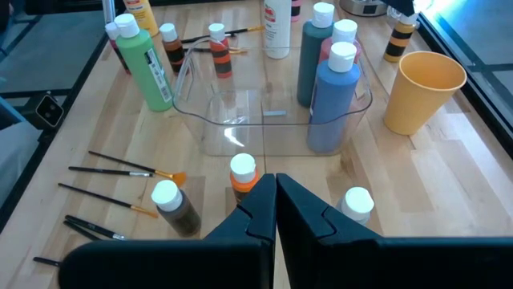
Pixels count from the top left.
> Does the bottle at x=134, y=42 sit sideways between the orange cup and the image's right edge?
no
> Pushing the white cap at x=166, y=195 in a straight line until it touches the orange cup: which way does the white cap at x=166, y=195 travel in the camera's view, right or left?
right
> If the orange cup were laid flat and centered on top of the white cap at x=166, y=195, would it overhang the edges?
yes
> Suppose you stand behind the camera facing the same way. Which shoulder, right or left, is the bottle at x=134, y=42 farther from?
right
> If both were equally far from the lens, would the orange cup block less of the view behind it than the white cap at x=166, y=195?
no
